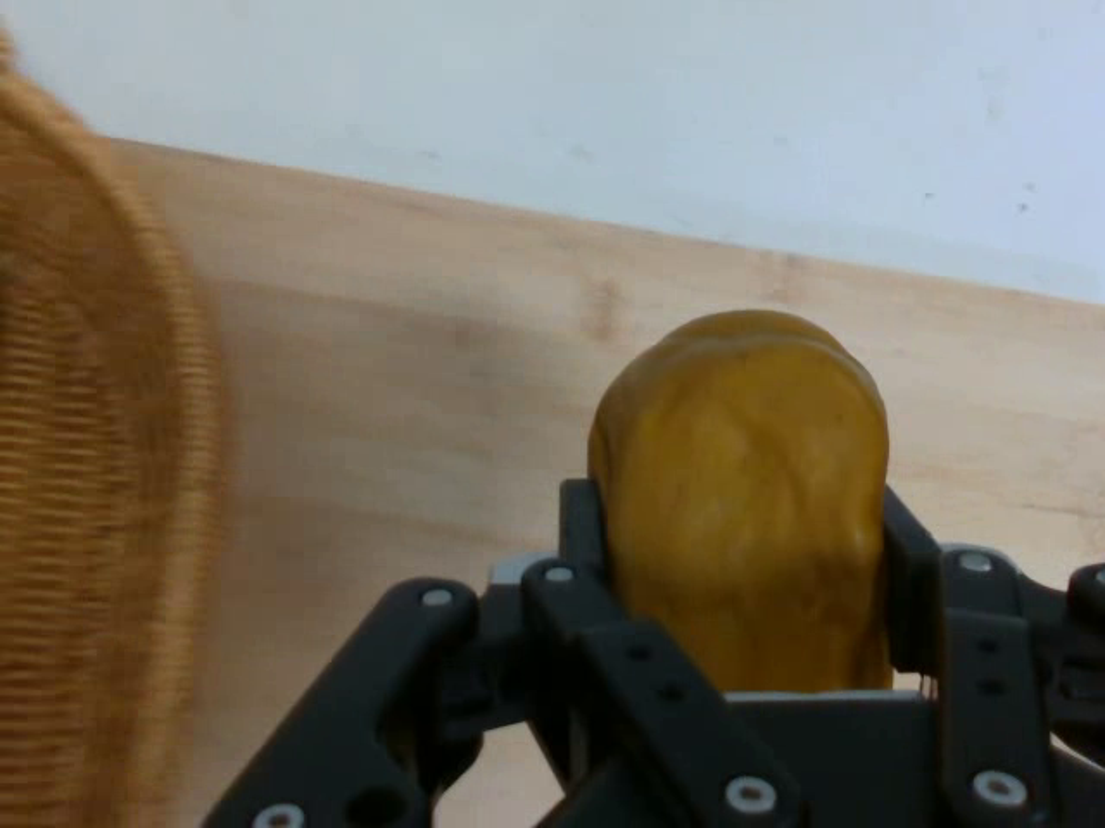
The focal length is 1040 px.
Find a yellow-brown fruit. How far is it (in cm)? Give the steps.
Position in the image: (738, 447)
Opposite edges: (603, 502), (881, 500)
Size in the image = sqrt((881 - 603)**2 + (502 - 500)**2) = 278 px
True size ~ 4.4 cm
Distance from the camera = focal length * true size / size in the image = 1040 * 4.4 / 278 = 16.5 cm
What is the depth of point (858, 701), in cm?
12.0
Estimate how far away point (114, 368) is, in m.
0.35
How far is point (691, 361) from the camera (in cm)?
17.1
